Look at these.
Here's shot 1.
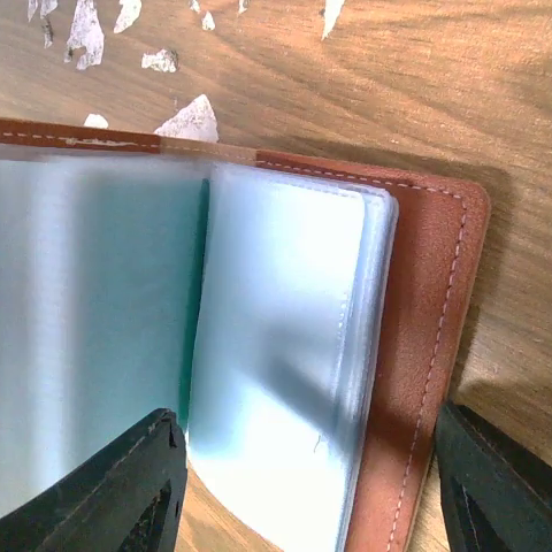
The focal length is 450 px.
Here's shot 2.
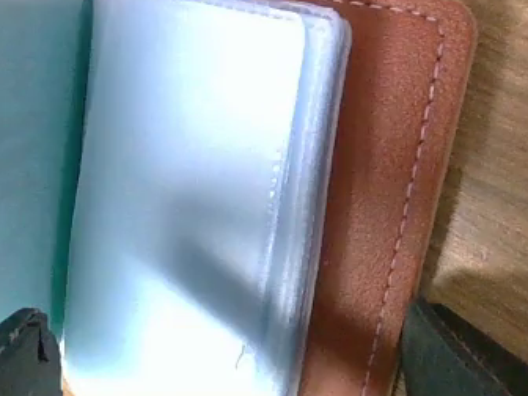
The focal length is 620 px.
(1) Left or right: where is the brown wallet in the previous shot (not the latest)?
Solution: Right.
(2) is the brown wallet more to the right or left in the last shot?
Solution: Right.
